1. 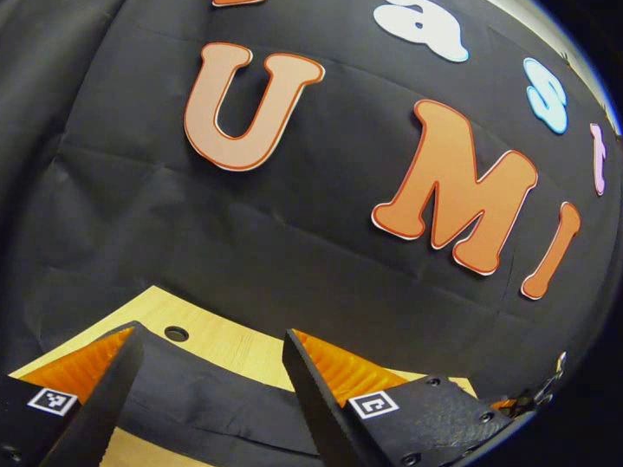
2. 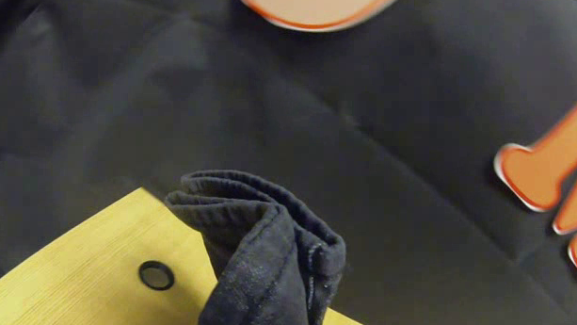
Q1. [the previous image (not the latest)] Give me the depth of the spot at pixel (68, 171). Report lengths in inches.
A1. It's about 18.9 inches away.

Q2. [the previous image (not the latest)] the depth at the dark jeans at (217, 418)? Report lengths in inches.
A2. Roughly 13.9 inches from the viewpoint.

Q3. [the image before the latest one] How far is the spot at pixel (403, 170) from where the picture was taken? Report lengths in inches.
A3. About 20.7 inches from the camera.

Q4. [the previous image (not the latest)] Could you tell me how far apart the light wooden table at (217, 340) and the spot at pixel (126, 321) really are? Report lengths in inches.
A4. That's roughly 8.7 inches.

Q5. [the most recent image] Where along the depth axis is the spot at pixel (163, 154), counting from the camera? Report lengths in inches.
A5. I'd estimate 20.2 inches.

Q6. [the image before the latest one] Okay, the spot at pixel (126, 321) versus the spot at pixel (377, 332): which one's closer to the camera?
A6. The spot at pixel (126, 321), I think.

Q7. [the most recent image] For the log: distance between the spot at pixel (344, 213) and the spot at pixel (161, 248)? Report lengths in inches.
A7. 12.1 inches

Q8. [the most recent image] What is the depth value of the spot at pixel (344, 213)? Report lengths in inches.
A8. That's 16.6 inches.

